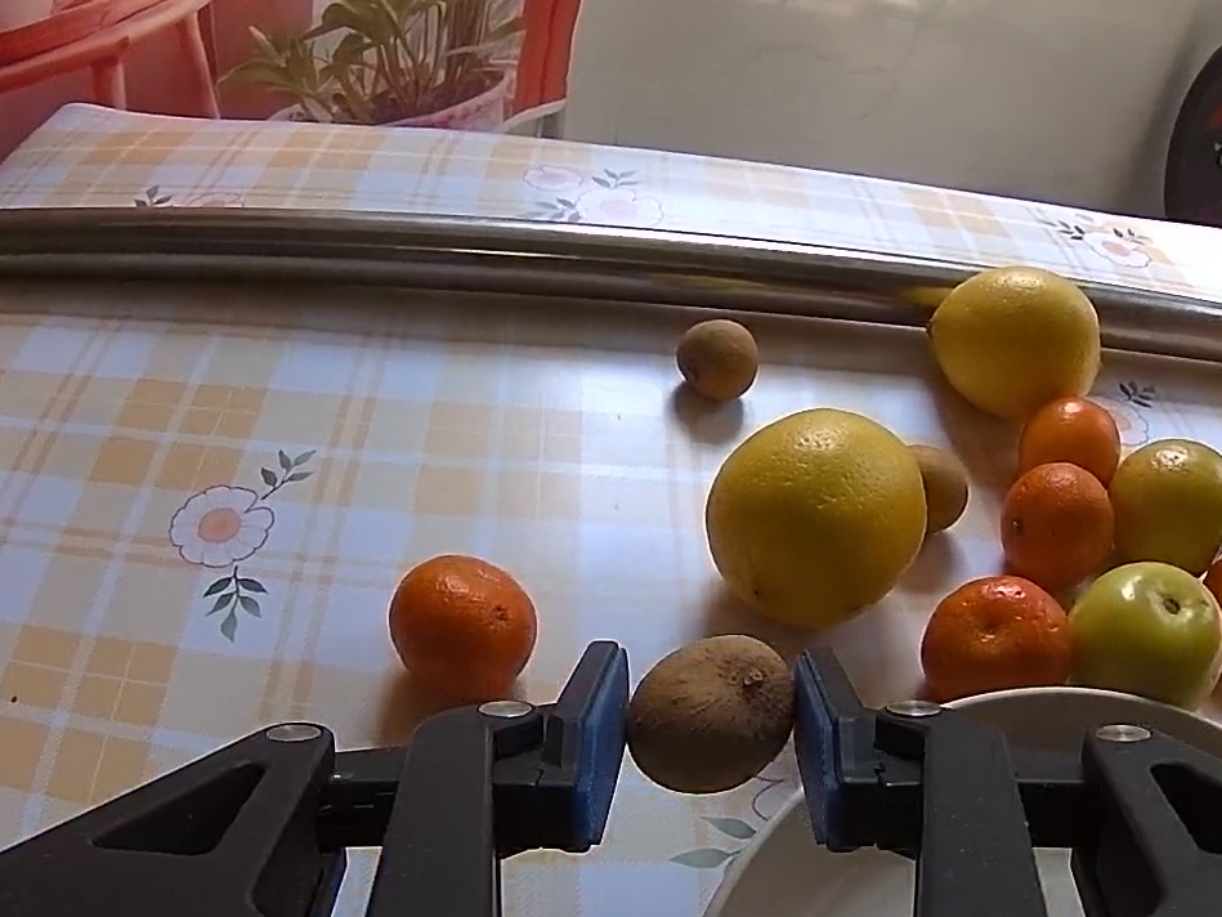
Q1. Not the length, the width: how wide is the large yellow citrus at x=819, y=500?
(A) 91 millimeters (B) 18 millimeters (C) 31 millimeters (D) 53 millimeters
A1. D

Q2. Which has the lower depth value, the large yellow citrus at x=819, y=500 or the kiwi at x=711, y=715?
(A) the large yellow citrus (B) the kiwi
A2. B

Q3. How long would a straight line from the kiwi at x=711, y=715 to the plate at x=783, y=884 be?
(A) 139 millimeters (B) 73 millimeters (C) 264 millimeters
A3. B

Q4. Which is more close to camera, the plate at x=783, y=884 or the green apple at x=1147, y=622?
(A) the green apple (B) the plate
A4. B

